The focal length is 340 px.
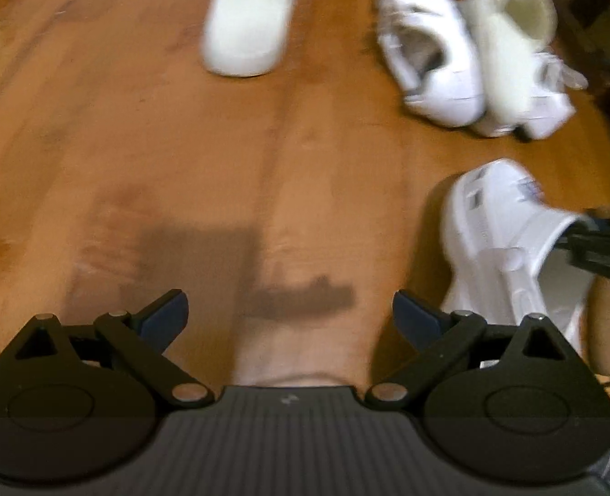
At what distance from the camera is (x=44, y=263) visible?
0.218 meters

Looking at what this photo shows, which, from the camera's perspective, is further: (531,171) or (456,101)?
(531,171)

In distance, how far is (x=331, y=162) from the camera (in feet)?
1.006

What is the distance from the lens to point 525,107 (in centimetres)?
28.3

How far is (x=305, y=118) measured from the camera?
31.6 centimetres

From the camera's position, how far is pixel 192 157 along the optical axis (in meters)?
0.276

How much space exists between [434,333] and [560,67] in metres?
0.475

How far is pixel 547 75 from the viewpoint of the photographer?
1.104ft

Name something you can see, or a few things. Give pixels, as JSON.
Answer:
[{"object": "clog", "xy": [498, 242]}]

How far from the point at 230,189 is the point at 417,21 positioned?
25.9 cm

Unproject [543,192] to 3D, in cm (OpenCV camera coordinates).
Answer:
(32.3, -6.5, 37.3)

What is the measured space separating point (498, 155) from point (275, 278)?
32.0 centimetres

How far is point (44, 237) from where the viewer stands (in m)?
0.223

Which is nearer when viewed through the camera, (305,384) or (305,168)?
(305,384)

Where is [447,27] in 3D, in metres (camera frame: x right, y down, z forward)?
(0.157, -0.229, 0.283)

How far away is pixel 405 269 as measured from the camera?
0.956 ft

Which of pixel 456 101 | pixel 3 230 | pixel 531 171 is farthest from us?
pixel 531 171

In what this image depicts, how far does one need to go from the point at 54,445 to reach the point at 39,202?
0.275 m
